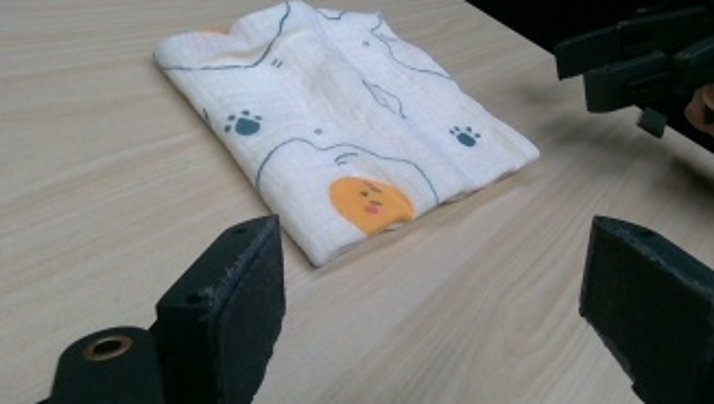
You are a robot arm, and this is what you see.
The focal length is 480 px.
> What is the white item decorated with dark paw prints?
It is a folded piece of cloth.
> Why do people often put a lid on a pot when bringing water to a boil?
The lid traps heat, so the water boils faster.
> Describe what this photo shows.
A folded white cloth with a playful printed pattern lies on a light wood-grain surface. Two dark gripper fingers reach in from the bottom of the view, and more dark mechanical parts are visible at the upper right.
> At what distance from the camera does point (40, 319) appear? In mm, please. Leave out the unit.
139
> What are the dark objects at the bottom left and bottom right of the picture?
They are the fingers of a gripper.
